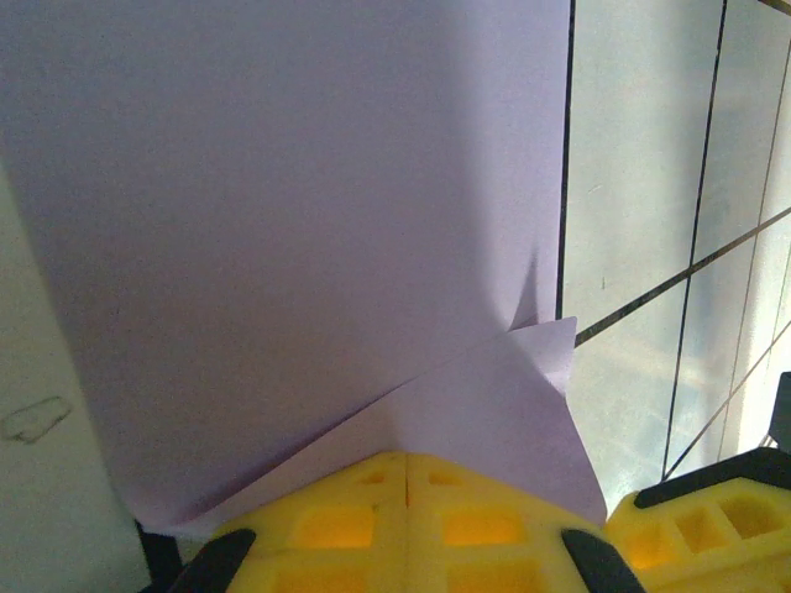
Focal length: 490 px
**Question:** Relative to the gripper's current aim, how far over and up or down is the paper near column 490, row 413? I need it in inches. Return JSON. Use signs: + is right and down.
**Answer:** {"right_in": 0.8, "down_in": 0.0}

**Question:** Camera distance of the paper near column 490, row 413? I need it in inches. Return JSON.
**Answer:** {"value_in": 4.3}

